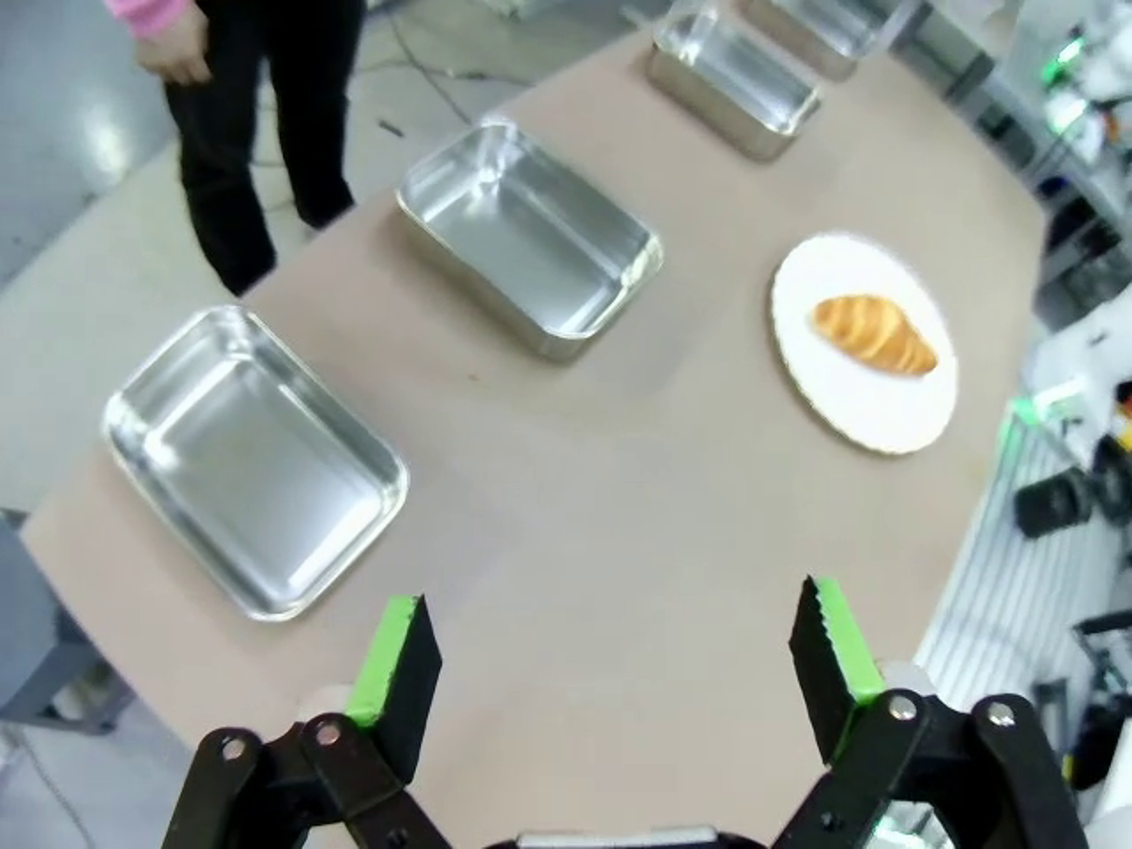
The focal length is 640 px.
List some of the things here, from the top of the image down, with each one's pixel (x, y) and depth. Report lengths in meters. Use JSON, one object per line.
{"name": "silver metal tray", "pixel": [701, 61], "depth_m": 0.648}
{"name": "silver metal tray", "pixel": [527, 236], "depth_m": 0.505}
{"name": "croissant", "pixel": [874, 331], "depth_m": 0.524}
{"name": "white plate", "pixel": [879, 413], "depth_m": 0.535}
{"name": "black cylindrical object", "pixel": [1111, 478], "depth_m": 0.865}
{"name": "silver metal tray", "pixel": [276, 489], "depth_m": 0.393}
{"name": "black cylindrical object", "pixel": [1063, 499], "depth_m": 0.702}

